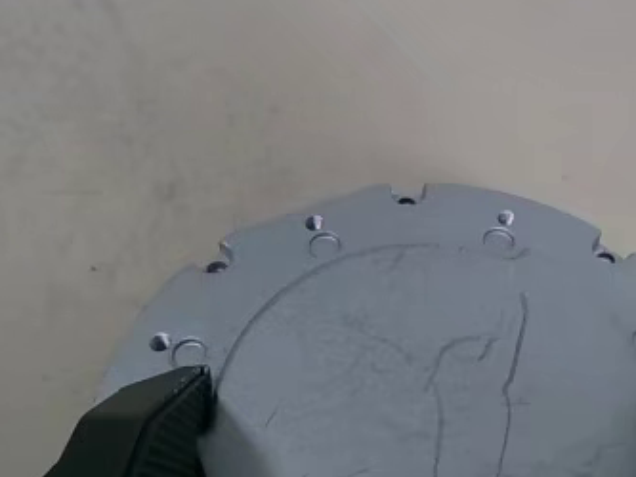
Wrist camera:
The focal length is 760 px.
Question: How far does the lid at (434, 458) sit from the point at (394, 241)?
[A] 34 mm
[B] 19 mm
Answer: [A] 34 mm

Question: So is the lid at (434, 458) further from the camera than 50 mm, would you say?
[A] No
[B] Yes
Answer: [B] Yes

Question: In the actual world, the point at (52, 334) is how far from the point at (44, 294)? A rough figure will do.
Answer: 9 mm

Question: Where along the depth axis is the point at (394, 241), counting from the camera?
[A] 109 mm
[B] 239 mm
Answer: [A] 109 mm

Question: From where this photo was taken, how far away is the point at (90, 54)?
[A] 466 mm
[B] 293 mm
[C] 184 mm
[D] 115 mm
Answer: [C] 184 mm

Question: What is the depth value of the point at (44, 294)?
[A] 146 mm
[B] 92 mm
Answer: [A] 146 mm

